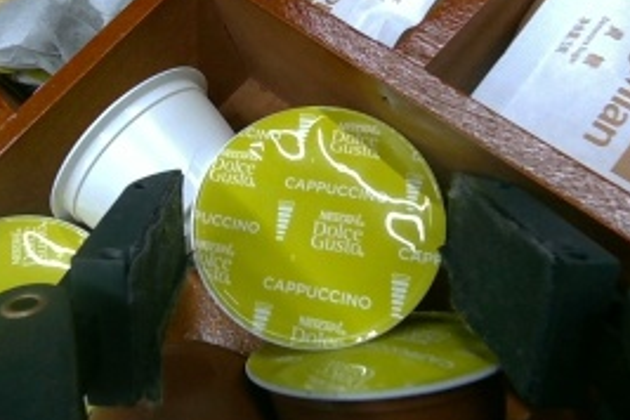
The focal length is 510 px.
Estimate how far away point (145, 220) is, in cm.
7.8
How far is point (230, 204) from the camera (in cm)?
11.2
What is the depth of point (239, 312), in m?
0.103
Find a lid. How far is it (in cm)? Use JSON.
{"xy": [317, 222], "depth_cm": 10.7}
